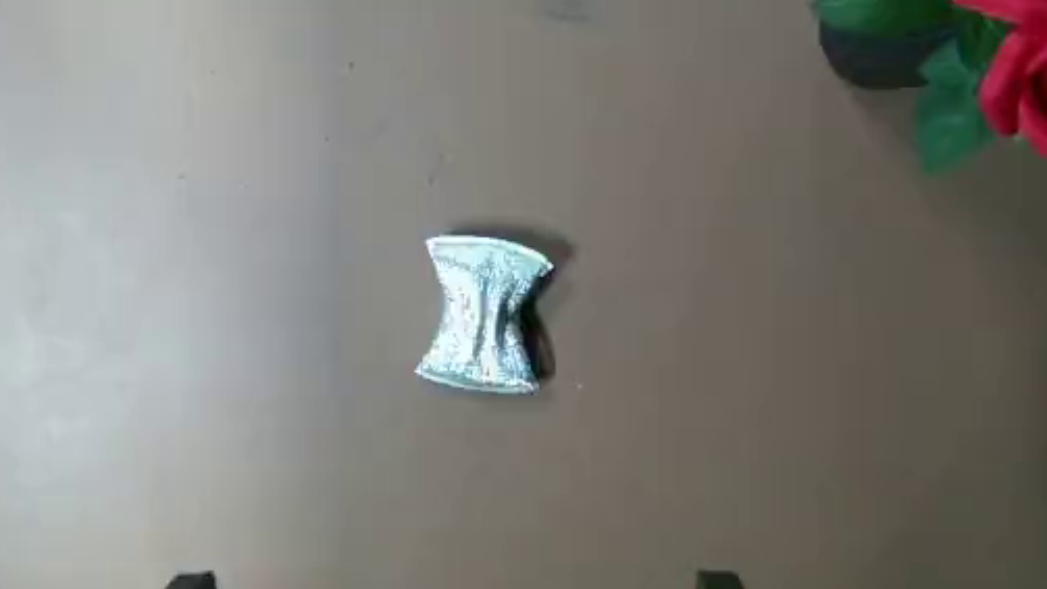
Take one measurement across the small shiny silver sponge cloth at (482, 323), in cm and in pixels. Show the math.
Physical span ~ 11.9 cm
Edge pixels: (476, 389), (491, 238)
Span in pixels = sqrt((491 - 476)**2 + (389 - 238)**2) = 152 px
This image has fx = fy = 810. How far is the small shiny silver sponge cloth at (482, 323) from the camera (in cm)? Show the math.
Depth = focal length * physical span / span in pixels = 810 * 11.9 / 152 = 63.4 cm
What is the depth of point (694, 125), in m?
0.596
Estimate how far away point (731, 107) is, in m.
0.592
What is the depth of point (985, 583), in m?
0.657
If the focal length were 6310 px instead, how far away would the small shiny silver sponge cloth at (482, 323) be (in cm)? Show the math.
Depth = focal length * physical span / span in pixels = 6310 * 11.9 / 152 = 494.0 cm
